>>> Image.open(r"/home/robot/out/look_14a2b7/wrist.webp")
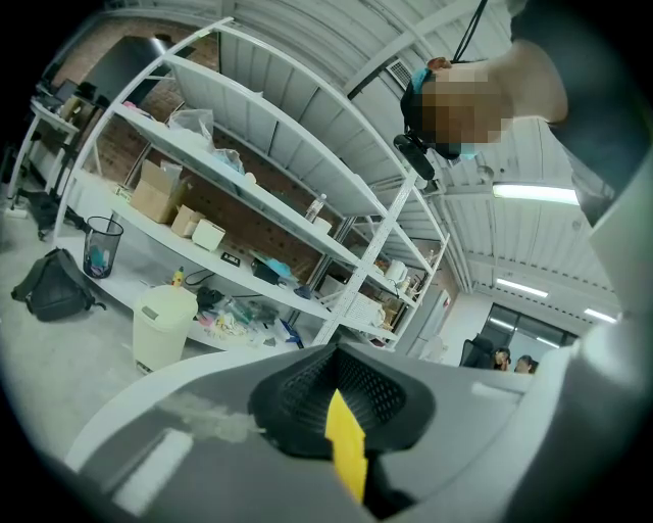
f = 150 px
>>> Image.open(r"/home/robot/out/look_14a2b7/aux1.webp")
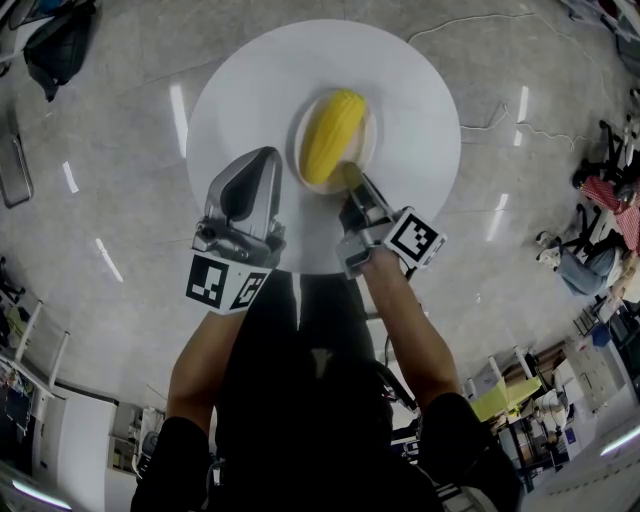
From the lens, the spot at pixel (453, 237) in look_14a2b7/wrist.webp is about 218 cm away.
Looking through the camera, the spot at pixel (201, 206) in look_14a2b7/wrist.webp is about 99 cm away.
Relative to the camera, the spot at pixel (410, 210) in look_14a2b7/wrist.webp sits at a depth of 143 cm.
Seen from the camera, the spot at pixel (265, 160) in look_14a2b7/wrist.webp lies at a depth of 112 cm.
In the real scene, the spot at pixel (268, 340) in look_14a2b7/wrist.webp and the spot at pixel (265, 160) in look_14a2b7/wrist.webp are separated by 143 cm, point to point.
